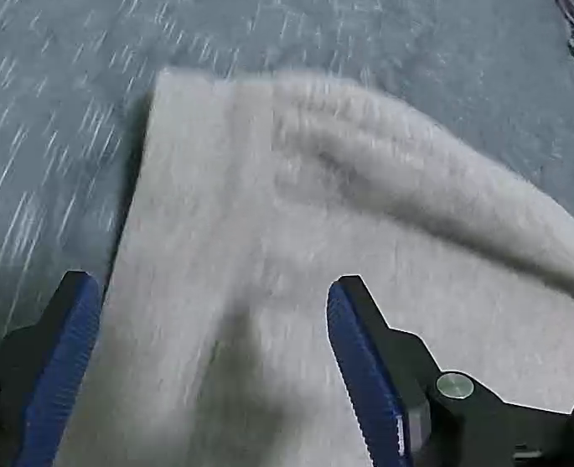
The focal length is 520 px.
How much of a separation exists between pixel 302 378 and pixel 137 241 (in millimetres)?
70

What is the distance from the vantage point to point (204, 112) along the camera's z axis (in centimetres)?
17.5

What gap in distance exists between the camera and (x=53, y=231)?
0.156m

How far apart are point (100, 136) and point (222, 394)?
100mm

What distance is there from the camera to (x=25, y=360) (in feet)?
0.253

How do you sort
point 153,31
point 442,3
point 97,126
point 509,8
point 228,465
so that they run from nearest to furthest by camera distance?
point 228,465
point 97,126
point 153,31
point 442,3
point 509,8

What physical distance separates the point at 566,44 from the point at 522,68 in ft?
0.516

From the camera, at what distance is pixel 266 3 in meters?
0.239

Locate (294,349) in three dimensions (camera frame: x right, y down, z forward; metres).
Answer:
(0.003, 0.038, 0.166)

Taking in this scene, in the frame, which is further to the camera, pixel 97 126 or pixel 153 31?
pixel 153 31

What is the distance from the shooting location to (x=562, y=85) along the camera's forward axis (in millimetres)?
430

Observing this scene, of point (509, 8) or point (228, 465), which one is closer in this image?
point (228, 465)

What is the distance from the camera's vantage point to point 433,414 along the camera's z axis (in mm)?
78

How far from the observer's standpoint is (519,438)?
0.236 ft

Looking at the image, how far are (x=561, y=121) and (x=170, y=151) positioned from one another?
37.0 cm

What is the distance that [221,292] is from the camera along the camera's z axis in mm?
159

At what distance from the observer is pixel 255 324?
16.3 centimetres

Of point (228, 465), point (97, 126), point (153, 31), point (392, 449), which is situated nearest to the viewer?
point (392, 449)

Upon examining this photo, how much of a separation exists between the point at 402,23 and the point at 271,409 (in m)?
0.246

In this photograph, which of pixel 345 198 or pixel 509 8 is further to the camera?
pixel 509 8

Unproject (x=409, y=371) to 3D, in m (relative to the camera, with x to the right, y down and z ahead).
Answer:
(0.021, 0.024, 0.085)

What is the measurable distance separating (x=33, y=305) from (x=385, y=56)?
22.7 cm

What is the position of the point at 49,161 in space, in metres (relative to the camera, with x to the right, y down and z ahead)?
(-0.081, -0.023, 0.161)
